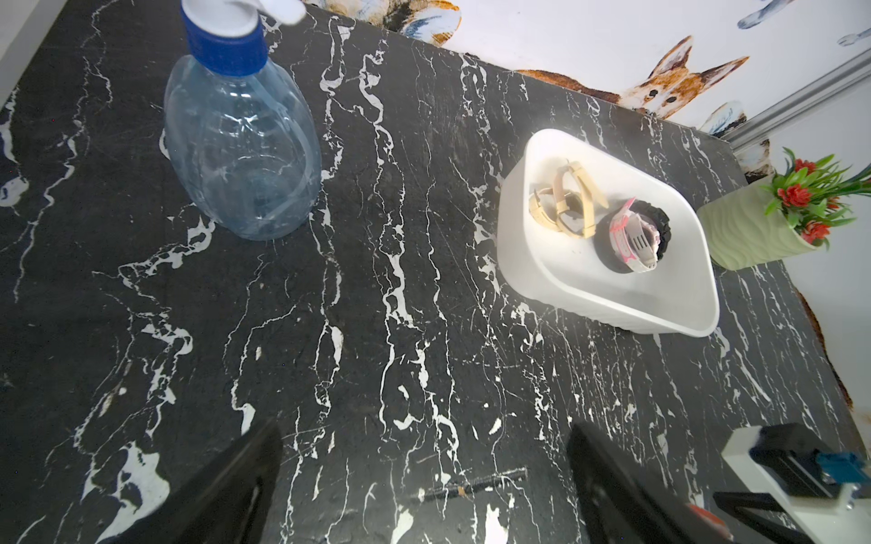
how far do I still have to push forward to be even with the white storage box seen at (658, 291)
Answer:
246 mm ahead.
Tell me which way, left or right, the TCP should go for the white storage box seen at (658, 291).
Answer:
right
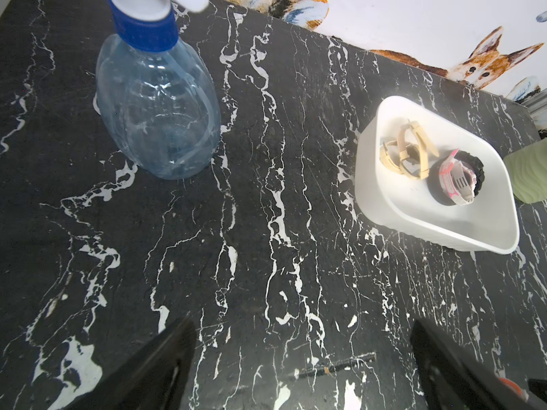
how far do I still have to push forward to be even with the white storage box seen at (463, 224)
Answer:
247 mm ahead.
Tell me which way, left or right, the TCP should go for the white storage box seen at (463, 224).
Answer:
right
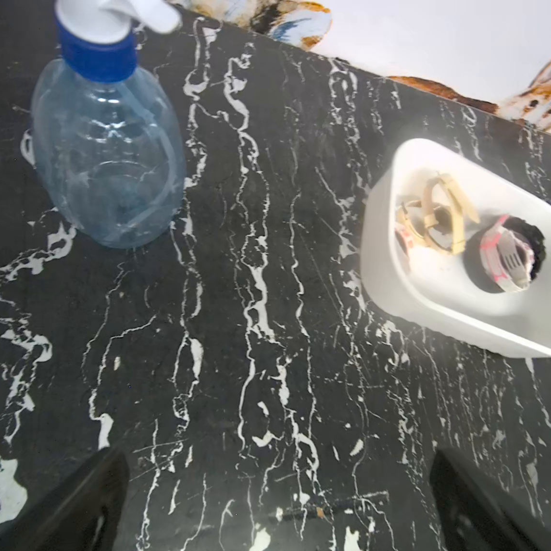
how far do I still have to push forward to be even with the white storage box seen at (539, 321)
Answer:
236 mm ahead.
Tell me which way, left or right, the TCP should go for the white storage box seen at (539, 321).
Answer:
right
